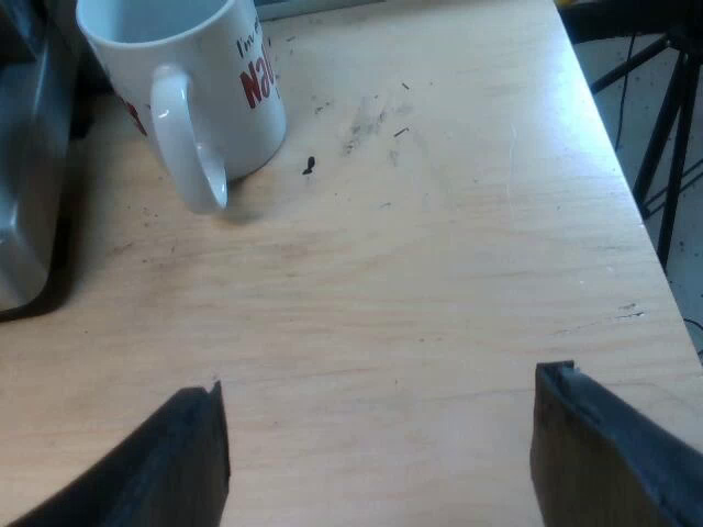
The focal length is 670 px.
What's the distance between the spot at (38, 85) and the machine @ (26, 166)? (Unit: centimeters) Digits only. 5.5
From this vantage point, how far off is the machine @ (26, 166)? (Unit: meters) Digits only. 0.332
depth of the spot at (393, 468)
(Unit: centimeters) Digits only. 28.0
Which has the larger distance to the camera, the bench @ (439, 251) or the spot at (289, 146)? spot at (289, 146)
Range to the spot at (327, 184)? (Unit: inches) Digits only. 14.4
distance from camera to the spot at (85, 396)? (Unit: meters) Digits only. 0.315
